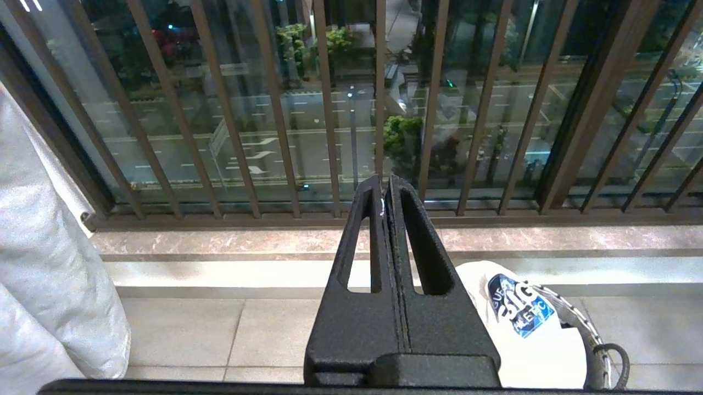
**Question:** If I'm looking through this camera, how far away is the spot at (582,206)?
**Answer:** 111.6 cm

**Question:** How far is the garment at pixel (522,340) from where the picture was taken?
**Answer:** 73.1 cm

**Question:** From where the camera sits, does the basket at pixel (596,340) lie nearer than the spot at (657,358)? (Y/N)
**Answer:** Y

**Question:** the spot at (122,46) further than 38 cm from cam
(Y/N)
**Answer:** Y

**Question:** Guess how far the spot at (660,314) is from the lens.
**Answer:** 120.6 cm

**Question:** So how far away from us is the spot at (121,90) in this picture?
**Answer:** 88.3 cm

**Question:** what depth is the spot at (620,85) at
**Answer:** 86.1 cm

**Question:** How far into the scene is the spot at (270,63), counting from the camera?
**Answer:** 82.5 cm

